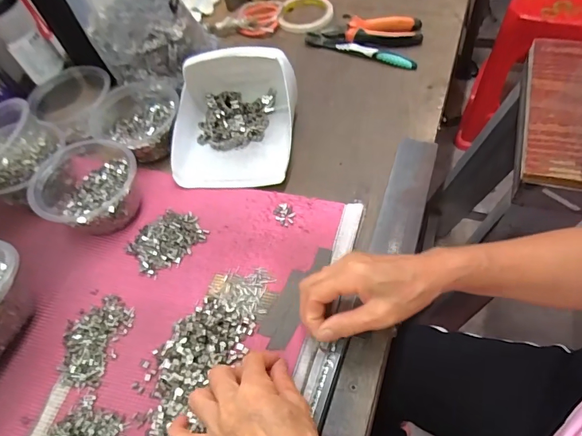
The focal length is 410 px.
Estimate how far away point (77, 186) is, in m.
0.46
